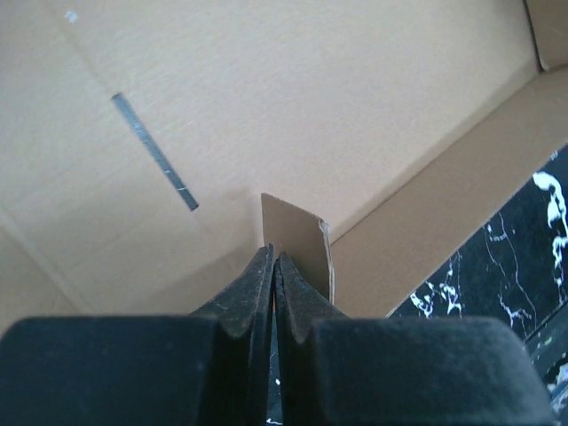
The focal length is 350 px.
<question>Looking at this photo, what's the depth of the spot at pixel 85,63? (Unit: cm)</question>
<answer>approx. 14.2 cm</answer>
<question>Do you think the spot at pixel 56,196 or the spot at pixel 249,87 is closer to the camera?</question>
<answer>the spot at pixel 56,196</answer>
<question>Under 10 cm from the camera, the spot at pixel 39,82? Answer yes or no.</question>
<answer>no</answer>
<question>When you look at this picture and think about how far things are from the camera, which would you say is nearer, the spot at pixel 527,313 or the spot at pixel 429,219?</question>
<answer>the spot at pixel 429,219</answer>
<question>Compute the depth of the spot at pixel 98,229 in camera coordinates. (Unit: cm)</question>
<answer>approx. 15.0 cm</answer>
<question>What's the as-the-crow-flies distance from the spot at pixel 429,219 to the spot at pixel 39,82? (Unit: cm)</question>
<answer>approx. 18.7 cm</answer>
